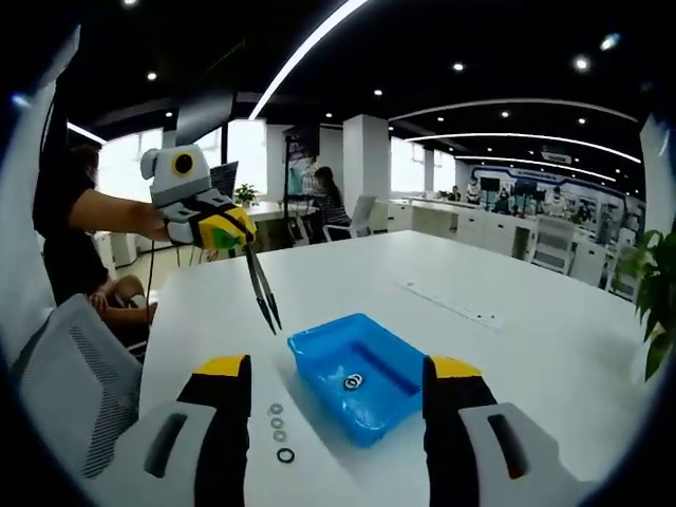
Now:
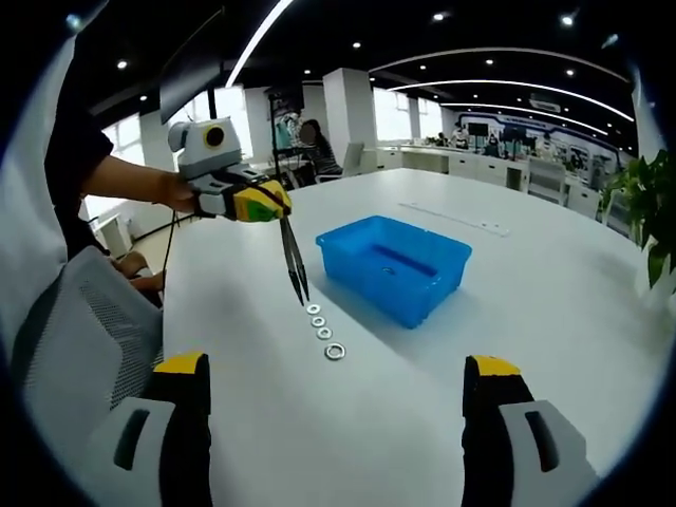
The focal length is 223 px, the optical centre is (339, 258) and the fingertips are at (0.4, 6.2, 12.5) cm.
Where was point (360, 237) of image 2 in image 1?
[339, 335]
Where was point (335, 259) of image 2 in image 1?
[303, 364]
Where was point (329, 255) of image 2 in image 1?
[298, 358]
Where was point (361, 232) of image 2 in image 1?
[341, 331]
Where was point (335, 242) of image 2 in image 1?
[308, 344]
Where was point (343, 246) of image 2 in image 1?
[317, 349]
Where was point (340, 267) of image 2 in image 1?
[308, 374]
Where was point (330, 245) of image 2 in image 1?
[301, 349]
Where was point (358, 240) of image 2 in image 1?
[336, 339]
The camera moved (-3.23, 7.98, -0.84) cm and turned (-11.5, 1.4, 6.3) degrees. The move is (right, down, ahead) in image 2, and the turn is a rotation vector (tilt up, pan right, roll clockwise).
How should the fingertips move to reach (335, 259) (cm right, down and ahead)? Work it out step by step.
Same point in image 1: (303, 364)
Lens distortion: too large to triangulate
Estimated depth ≈ 27.3 cm
Right of the camera = (x - centre x) × depth / focal length = (335 - 339) × 27.3 / 223 = -0.5 cm
Down from the camera = (y - centre y) × depth / focal length = (259 - 258) × 27.3 / 223 = 0.1 cm
From the fingertips = (right, down, depth) - fingertips = (-0.5, 0.1, 27.3) - (0.4, 6.2, 12.5) = (-0.9, -6.1, 14.8) cm
Between the fingers? no
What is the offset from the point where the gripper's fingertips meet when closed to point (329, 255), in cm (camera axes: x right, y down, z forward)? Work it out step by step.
Same point in image 1: (298, 358)
Lens distortion: too large to triangulate
Estimated depth ≈ 28.0 cm
Right of the camera = (x - centre x) × depth / focal length = (329 - 339) × 28.0 / 223 = -1.3 cm
Down from the camera = (y - centre y) × depth / focal length = (255 - 258) × 28.0 / 223 = -0.4 cm
From the fingertips = (right, down, depth) - fingertips = (-1.3, -0.4, 28.0) - (0.4, 6.2, 12.5) = (-1.7, -6.6, 15.5) cm
Between the fingers? no
